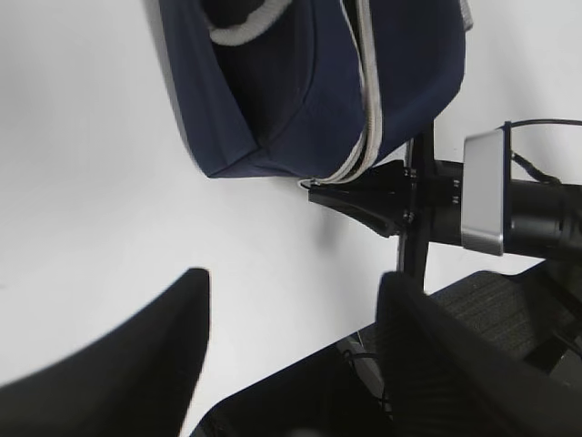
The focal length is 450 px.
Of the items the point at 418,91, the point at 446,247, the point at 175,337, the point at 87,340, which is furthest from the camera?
the point at 446,247

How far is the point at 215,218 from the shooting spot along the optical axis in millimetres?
404

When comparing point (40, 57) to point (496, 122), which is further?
point (496, 122)

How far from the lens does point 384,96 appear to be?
0.851 ft

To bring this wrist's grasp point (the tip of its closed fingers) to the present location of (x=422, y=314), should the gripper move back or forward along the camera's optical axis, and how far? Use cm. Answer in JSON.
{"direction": "back", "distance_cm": 2.7}

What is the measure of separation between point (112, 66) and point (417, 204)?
276mm

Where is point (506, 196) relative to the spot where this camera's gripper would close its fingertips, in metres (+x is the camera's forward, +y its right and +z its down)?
(0.138, 0.122, -0.036)

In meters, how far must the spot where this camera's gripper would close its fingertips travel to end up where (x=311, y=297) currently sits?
0.316

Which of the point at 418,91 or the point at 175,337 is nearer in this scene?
the point at 175,337

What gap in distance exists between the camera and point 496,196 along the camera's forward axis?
26.1cm

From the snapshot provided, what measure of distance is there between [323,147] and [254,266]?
0.607 feet

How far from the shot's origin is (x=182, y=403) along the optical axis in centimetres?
9.7

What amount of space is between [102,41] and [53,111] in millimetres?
73

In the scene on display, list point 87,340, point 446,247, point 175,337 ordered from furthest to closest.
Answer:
point 446,247 > point 87,340 > point 175,337

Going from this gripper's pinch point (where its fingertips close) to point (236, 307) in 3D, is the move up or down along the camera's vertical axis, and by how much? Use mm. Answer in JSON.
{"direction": "down", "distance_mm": 62}

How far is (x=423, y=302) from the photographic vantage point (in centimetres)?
9.9

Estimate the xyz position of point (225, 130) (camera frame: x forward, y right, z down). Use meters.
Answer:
(0.303, -0.044, -0.049)

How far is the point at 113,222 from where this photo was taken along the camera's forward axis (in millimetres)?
372

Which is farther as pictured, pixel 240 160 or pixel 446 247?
pixel 446 247

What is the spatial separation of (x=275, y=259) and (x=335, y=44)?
9.50 inches

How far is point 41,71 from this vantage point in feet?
1.189

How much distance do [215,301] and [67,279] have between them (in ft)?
0.395

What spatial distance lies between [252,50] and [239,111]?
0.124 ft

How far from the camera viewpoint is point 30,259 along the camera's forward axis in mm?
349

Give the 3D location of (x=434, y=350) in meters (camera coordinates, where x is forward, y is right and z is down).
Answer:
(0.082, 0.026, 0.027)

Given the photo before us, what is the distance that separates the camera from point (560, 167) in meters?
0.560

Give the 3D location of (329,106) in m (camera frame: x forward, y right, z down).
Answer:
(0.235, 0.020, -0.051)
